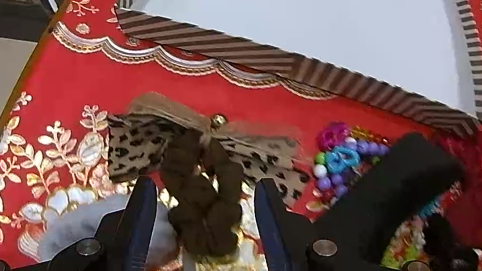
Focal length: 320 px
In the camera image, the brown scrunchie at pixel (206, 216) is absent from which side of the fluffy pale blue scrunchie at pixel (77, 223): right or left?
Answer:
left
If the image were wrongly displayed as its mirror image, which way would one look from the fluffy pale blue scrunchie at pixel (77, 223) to find the brown scrunchie at pixel (206, 216), right or left?
Answer:
left
